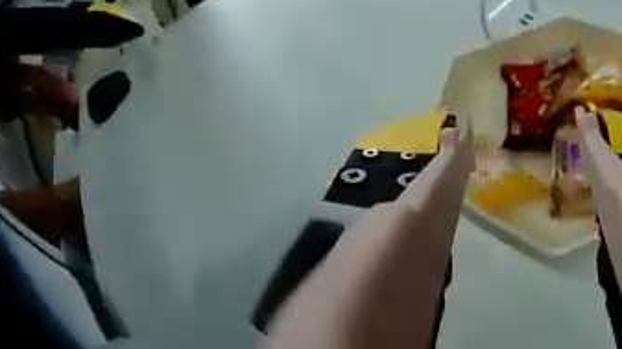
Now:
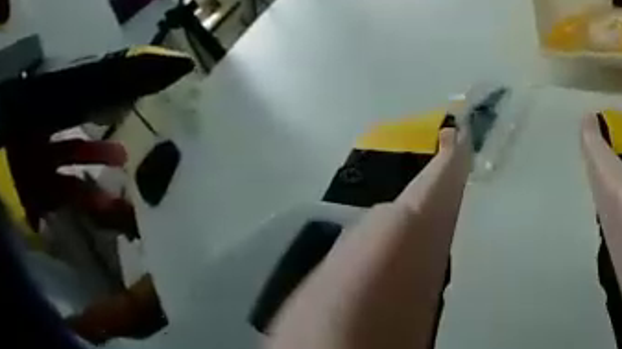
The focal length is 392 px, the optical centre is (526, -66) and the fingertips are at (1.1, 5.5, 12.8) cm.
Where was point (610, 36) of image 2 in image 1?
[479, 181]
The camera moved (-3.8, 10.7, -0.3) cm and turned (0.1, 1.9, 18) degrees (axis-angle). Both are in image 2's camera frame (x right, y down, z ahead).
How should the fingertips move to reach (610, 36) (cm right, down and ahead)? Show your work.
In image 1: (479, 181)
Lens distortion: too large to triangulate
Estimated depth ≈ 22.4 cm
Right of the camera ≈ 5.0 cm
Down from the camera ≈ 6.1 cm
Offset = (right, down, depth) − fingertips = (5.0, 6.1, 22.4) − (1.1, 5.5, 12.8) = (3.9, 0.6, 9.6) cm
Is that point where the fingertips would close? no
